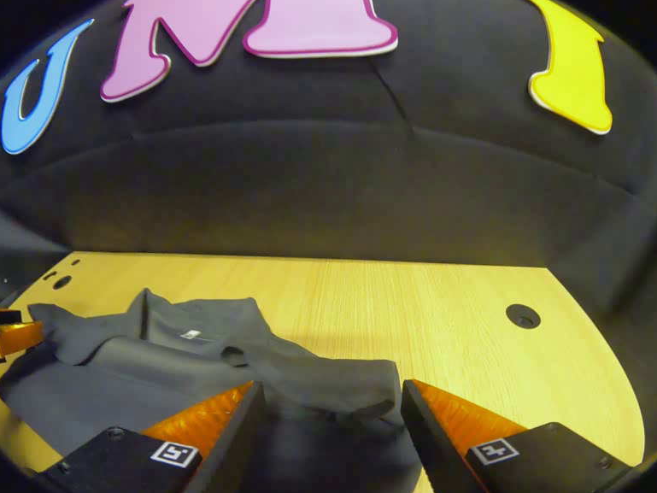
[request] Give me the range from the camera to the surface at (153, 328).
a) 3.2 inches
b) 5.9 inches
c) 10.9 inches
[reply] c) 10.9 inches
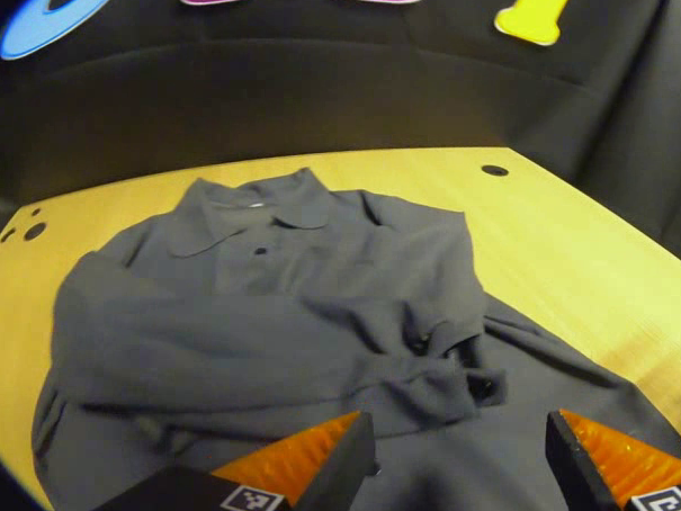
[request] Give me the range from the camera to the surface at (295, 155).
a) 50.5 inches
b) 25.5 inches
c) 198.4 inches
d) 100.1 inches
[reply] b) 25.5 inches
